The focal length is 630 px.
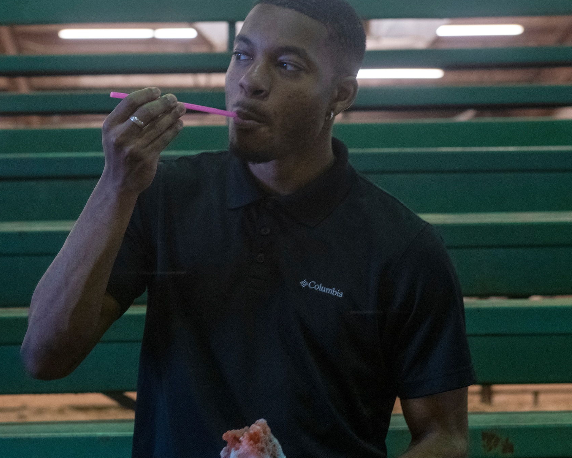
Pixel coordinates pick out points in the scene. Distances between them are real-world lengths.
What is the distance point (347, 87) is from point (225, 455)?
2.57 feet

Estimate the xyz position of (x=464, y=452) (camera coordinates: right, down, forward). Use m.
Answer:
(0.31, 0.39, 1.10)

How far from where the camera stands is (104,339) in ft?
6.00

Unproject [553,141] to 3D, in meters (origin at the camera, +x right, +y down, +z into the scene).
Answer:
(0.95, -0.31, 2.26)

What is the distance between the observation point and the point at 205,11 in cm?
216

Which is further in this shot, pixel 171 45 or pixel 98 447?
pixel 171 45

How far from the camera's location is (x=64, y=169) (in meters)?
2.03

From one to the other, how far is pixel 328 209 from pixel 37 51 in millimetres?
8084

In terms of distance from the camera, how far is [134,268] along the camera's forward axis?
1.07 meters

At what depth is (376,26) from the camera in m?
7.93

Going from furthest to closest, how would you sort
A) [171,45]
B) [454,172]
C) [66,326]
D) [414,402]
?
[171,45], [454,172], [414,402], [66,326]

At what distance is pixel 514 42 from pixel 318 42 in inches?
313

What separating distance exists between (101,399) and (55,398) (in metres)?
0.48

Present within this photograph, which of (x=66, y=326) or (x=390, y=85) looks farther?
(x=390, y=85)

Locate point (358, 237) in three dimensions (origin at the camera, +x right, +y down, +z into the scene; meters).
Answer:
(0.13, 0.02, 1.12)

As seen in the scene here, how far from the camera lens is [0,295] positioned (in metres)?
1.92

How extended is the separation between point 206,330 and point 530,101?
1.66m

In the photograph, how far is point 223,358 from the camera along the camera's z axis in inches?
41.1

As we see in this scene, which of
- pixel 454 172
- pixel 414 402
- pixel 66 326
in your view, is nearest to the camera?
pixel 66 326

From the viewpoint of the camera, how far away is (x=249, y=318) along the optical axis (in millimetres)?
1065

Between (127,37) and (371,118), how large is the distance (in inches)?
169

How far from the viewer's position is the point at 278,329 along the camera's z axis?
3.48 ft

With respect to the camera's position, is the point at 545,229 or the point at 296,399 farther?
the point at 545,229
